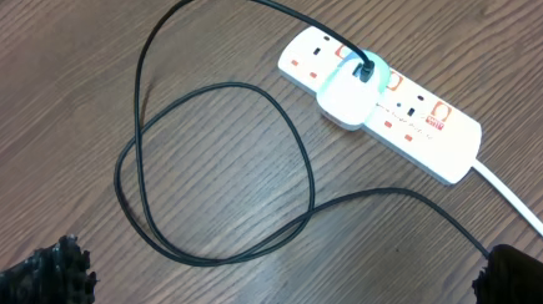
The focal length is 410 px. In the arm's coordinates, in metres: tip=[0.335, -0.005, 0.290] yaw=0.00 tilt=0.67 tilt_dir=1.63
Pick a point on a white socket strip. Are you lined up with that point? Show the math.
White socket strip: pixel (432, 133)
Going straight down, the gripper lands at: (305, 227)
Error right in the picture ≈ 0.116 m
Error up in the picture ≈ 0.085 m
Picture right, in the arm's axes = (cos(yaw), sin(yaw)) = (cos(0.00), sin(0.00)) = (1.000, 0.000)
Picture up, in the arm's axes = (-sin(yaw), cos(yaw)) = (0.000, 1.000)
Move = error right * picture right + error up * picture up = 0.116 * (1.000, 0.000) + 0.085 * (0.000, 1.000) = (0.116, 0.085) m
New position = tip + move = (0.335, -0.005) + (0.116, 0.085) = (0.451, 0.080) m
Distance to move = sqrt(0.116^2 + 0.085^2) = 0.144 m
Lined up (within 0.02 m)? 0.144 >= 0.02, so no
